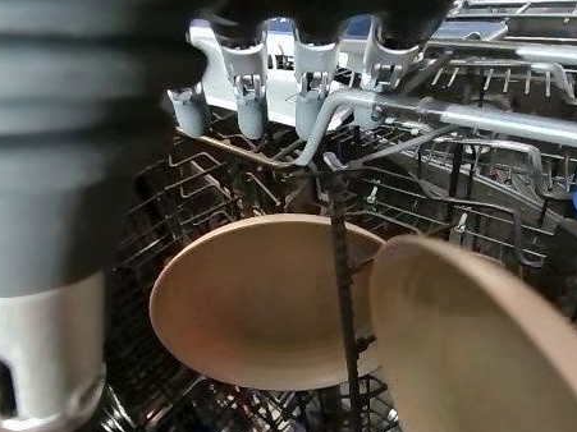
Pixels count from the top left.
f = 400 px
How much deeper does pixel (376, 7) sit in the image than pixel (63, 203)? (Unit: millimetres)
~26mm
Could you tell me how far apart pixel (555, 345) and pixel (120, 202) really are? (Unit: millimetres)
~103mm
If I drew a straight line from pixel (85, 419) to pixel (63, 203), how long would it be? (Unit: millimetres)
~64mm
